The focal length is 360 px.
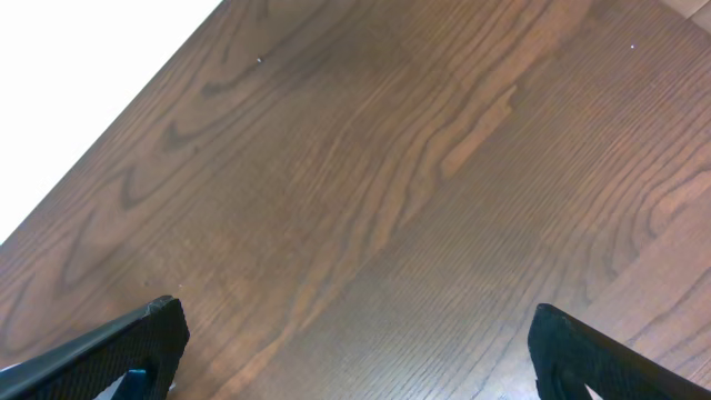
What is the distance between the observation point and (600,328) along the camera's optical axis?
337mm

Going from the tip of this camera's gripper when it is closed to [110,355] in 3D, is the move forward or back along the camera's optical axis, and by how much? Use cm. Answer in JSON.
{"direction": "back", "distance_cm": 2.4}

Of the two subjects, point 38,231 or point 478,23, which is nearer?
point 478,23

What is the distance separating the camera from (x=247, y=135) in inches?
16.78

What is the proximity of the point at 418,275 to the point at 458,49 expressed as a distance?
247 mm

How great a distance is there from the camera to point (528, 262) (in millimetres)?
355

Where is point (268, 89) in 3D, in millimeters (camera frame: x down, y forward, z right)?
(-130, 428, -100)

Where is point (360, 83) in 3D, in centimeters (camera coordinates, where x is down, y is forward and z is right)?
(-13.0, 40.8, 0.9)

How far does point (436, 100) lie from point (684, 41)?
24.4 cm

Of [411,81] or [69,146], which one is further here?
[69,146]

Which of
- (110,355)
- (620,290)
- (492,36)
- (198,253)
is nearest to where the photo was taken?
(110,355)

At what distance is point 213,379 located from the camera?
400mm

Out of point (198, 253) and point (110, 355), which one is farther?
point (198, 253)

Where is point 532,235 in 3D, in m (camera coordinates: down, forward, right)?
(0.036, 0.357, 0.179)

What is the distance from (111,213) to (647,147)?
0.60 metres

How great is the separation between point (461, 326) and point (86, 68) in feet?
1.56

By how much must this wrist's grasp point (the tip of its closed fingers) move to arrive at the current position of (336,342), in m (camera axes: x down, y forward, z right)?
(0.117, 0.285, -0.017)

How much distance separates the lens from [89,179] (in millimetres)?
460

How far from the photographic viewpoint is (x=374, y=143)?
0.40m

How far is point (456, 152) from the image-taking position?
38.0cm

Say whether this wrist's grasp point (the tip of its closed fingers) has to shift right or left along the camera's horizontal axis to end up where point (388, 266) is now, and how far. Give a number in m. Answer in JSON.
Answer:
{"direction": "right", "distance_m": 0.038}

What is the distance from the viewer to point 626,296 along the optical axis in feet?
1.10

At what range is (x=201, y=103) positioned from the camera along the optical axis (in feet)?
1.45

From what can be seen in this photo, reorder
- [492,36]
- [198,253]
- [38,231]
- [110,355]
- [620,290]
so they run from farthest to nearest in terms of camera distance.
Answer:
[38,231], [198,253], [492,36], [620,290], [110,355]

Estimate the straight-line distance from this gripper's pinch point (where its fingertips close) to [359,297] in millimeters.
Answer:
295

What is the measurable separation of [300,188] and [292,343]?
0.17m

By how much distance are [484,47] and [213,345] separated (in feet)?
1.46
